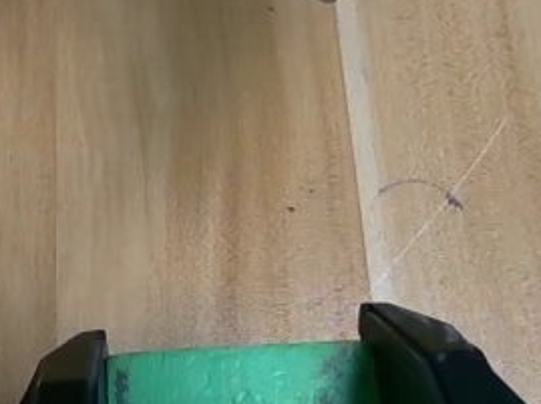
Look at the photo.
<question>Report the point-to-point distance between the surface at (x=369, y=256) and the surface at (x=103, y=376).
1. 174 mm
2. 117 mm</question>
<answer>2. 117 mm</answer>
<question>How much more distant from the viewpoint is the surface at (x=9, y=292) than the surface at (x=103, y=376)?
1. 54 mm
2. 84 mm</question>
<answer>2. 84 mm</answer>
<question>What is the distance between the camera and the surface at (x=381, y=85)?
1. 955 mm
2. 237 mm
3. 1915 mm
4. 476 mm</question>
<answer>2. 237 mm</answer>
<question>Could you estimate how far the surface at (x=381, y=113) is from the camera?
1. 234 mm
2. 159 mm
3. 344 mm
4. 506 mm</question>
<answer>1. 234 mm</answer>
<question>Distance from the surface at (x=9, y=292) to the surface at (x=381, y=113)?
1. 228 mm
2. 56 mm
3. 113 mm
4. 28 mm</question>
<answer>3. 113 mm</answer>
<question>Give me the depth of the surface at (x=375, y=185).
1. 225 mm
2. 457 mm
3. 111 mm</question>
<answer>1. 225 mm</answer>
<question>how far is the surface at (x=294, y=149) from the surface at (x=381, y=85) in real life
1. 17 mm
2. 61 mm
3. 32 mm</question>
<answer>3. 32 mm</answer>
